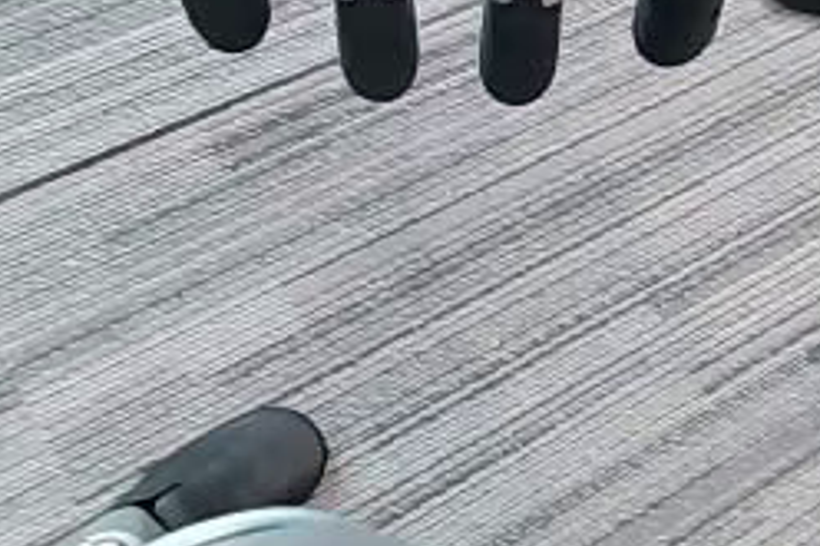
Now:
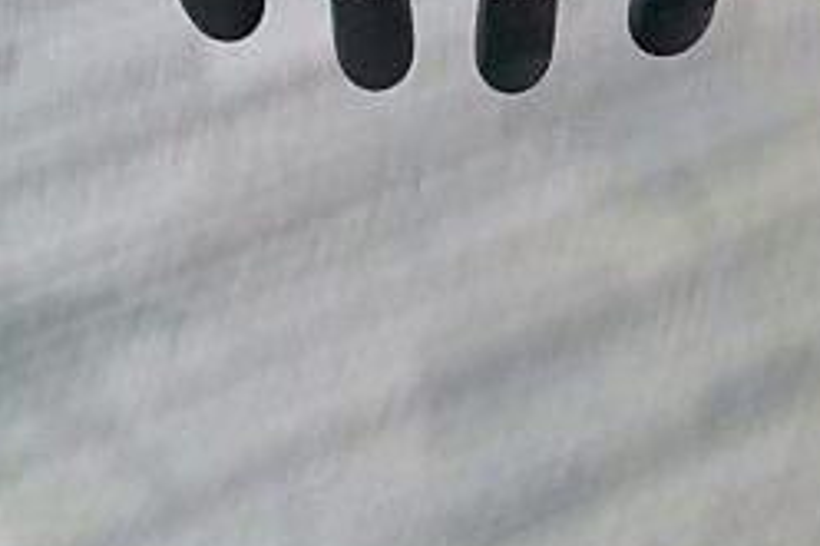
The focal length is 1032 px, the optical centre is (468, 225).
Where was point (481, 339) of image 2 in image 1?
[639, 112]
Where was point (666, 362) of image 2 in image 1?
[787, 126]
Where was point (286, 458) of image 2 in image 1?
[494, 220]
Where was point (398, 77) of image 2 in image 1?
on the gripper
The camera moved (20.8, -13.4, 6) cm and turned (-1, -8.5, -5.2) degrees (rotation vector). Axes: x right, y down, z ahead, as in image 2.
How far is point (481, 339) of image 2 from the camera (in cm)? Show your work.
Same point in image 1: (639, 112)
Lens distortion: small
With the camera's turn undone = (639, 112) rotated by (1, 8.5, 5.2) degrees = (813, 113)
Shift in x = 813 - 481 = 332 px
Pixels from centre = 813 - 468 = 345 px
Depth = (focal length · move right - pixels from centre · move ahead) / shift = (1032 · 20.8 - 345 · 6) / 332 = (21465.6 - 2070) / 332 = 19395.6 / 332 = 58.4 cm
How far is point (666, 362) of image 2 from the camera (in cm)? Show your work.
Same point in image 1: (787, 126)
Lens distortion: small
With the camera's turn undone = (787, 126) rotated by (1, 8.5, 5.2) degrees = (974, 140)
Shift in x = 974 - 666 = 308 px
Pixels from centre = 974 - 468 = 506 px
Depth = (focal length · move right - pixels from centre · move ahead) / shift = (1032 · 20.8 - 506 · 6) / 308 = (21465.6 - 3036) / 308 = 18429.6 / 308 = 59.8 cm
